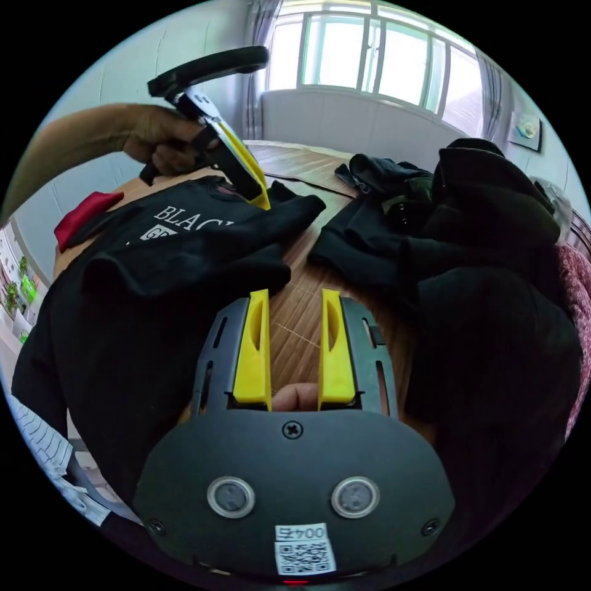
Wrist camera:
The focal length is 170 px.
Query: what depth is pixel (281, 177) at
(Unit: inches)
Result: The depth of pixel (281, 177) is 20.3 inches.
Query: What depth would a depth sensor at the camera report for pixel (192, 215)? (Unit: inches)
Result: From the viewpoint of this photo, pixel (192, 215) is 13.9 inches away.
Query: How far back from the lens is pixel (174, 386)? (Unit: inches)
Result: Along the camera's viewing axis, pixel (174, 386) is 5.8 inches out.
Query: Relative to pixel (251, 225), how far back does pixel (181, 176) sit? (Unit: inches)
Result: The range offset of pixel (181, 176) beyond pixel (251, 225) is 10.2 inches.
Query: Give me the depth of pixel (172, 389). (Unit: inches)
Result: The depth of pixel (172, 389) is 5.7 inches.
